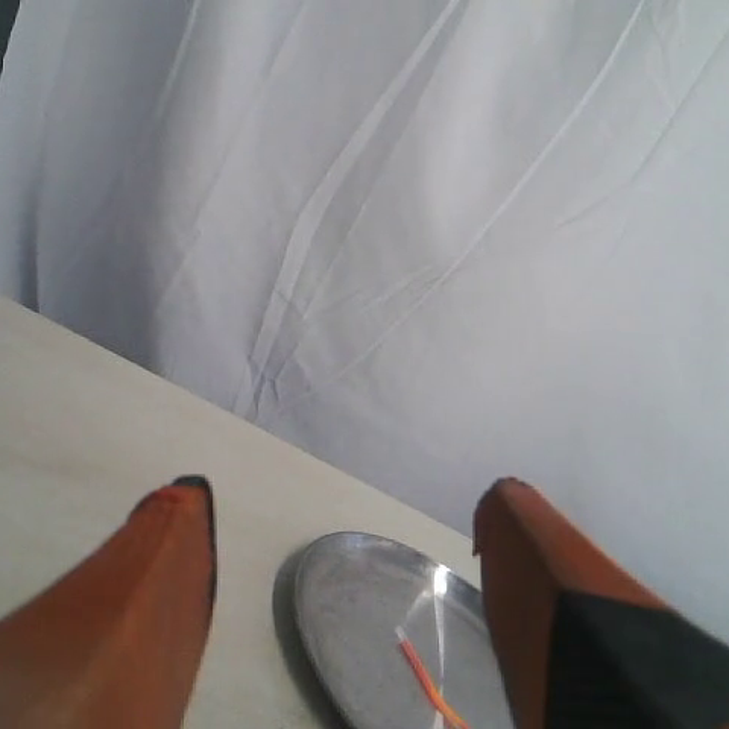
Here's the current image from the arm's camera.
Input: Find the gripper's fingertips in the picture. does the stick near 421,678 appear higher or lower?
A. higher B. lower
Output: B
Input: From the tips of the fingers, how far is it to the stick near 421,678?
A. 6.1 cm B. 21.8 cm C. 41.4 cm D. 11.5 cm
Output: C
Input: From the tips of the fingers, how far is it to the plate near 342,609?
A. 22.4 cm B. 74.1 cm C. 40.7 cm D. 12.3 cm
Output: C
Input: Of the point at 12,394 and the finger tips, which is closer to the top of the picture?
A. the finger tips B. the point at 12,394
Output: B
